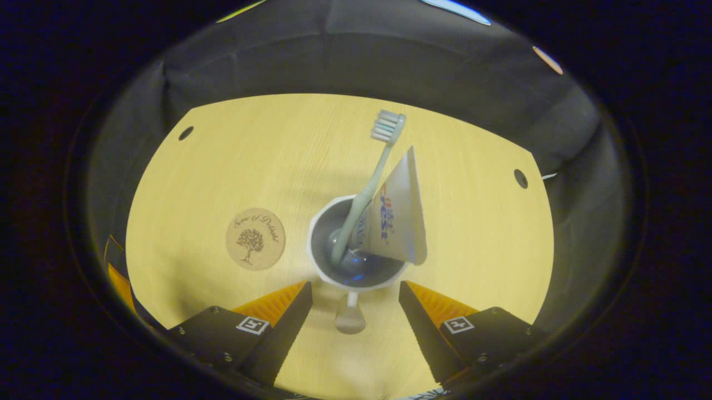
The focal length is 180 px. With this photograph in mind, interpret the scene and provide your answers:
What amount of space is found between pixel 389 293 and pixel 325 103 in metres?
0.386

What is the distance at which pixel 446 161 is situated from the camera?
264 mm

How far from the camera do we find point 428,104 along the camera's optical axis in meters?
0.353

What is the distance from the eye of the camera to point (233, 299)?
166 mm

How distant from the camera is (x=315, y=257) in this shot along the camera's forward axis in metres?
0.116

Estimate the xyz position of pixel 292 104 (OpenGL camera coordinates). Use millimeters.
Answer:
(-135, 239, -296)

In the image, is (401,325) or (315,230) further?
(401,325)

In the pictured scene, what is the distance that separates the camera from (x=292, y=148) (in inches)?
9.97

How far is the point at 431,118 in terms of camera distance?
30.8 cm

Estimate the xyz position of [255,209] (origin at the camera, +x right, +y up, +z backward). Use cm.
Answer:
(-13.7, -0.7, -21.2)

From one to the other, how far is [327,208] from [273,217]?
0.124 metres

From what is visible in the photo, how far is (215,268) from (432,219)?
31.9 cm

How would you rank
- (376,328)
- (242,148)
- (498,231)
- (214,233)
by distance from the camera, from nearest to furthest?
(376,328) < (214,233) < (498,231) < (242,148)

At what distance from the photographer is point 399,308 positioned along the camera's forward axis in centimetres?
18.1

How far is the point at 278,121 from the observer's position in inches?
10.79

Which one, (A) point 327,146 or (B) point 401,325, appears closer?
(B) point 401,325

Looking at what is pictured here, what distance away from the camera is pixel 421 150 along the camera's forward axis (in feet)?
0.882

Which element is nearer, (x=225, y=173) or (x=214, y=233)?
(x=214, y=233)

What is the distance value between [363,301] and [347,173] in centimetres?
19.4

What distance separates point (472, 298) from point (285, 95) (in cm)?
56.4

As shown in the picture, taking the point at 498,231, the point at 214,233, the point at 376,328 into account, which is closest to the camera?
the point at 376,328

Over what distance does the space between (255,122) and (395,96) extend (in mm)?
328

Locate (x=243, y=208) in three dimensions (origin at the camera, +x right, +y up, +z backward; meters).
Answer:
(-0.160, -0.005, -0.212)
